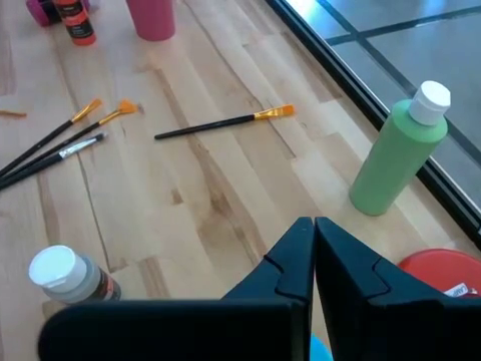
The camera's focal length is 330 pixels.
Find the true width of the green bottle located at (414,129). 4.6 centimetres.
